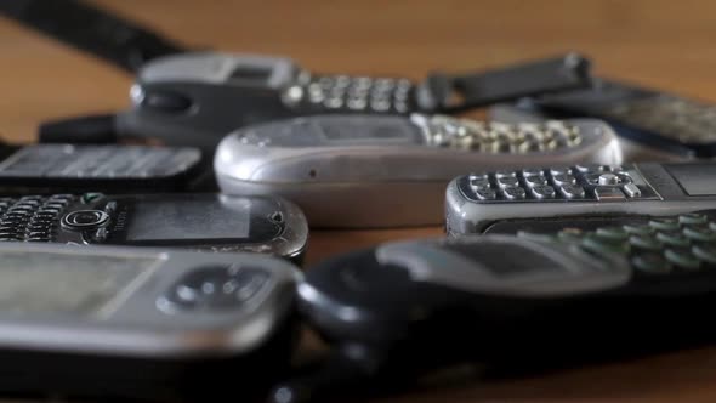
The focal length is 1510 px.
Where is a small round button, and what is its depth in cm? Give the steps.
Pixel: (85, 220)
Endpoints: (62, 222), (108, 216)
Span in the image = √((108 - 62)² + (222 - 216)²) = 46 px
Physical span ≈ 1.3 cm
Distance from the camera = focal length · physical span / span in the image = 1510 · 1.3 / 46 = 42.7 cm
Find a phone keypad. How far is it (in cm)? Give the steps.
Pixel: (555, 185)
Endpoints: (462, 185), (647, 187)
Span in the image = √((647 - 462)² + (187 - 185)²) = 185 px
Physical span ≈ 5.1 cm
Distance from the camera = focal length · physical span / span in the image = 1510 · 5.1 / 185 = 41.6 cm
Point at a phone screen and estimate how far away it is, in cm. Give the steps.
Pixel: (189, 220)
Endpoints: (130, 222), (250, 217)
Span in the image = √((250 - 130)² + (222 - 217)²) = 120 px
Physical span ≈ 3.4 cm
Distance from the camera = focal length · physical span / span in the image = 1510 · 3.4 / 120 = 42.8 cm
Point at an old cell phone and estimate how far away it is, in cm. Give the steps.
Pixel: (297, 92)
Endpoints: (119, 114), (585, 78)
Span in the image = √((585 - 119)² + (114 - 78)²) = 467 px
Physical span ≈ 16.9 cm
Distance from the camera = focal length · physical span / span in the image = 1510 · 16.9 / 467 = 54.6 cm
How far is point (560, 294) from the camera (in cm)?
35.2
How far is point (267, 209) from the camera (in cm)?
42.8
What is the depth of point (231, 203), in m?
0.435
